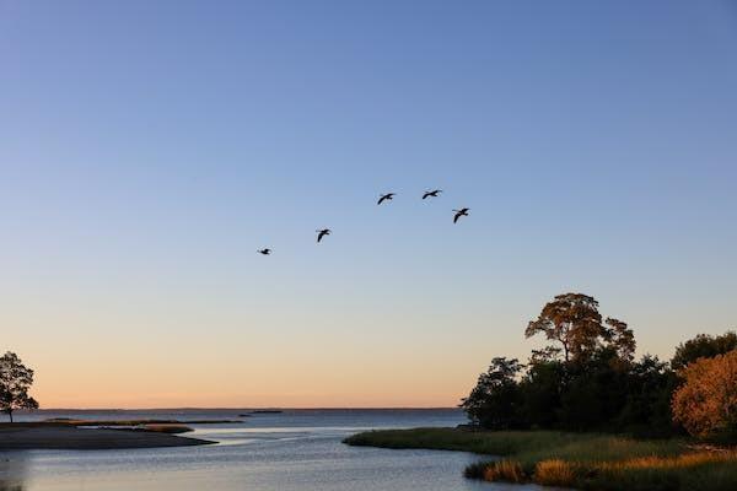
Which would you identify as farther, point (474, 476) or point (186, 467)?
point (186, 467)

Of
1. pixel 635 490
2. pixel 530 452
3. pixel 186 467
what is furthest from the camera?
pixel 186 467

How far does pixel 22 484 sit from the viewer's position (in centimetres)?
5525

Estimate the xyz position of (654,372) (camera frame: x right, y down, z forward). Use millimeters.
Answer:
(24162, 10756, 73250)

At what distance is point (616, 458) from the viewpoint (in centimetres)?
4850

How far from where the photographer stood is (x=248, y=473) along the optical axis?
2527 inches

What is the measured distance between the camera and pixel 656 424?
212 feet

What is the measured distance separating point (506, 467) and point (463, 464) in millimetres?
14094

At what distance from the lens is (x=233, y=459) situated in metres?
78.6

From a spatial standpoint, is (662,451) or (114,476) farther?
(114,476)

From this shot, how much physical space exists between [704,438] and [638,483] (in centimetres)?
1279

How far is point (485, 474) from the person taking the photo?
53.2 metres

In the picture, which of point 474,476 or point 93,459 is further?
point 93,459

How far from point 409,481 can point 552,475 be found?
10623 millimetres

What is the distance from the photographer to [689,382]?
55.5 meters

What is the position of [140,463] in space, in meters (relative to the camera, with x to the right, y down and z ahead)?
(-19.49, 18.65, 74.06)

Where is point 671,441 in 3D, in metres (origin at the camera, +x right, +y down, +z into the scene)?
(19.08, 12.35, 54.56)

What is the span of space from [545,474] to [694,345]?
26.9 m

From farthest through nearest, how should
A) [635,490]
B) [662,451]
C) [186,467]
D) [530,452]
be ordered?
[186,467] > [530,452] > [662,451] > [635,490]

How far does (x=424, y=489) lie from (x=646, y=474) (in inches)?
540

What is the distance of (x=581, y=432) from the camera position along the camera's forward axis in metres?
72.4

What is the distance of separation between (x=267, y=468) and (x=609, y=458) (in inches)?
1170

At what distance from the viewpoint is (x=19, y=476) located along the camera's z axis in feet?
198
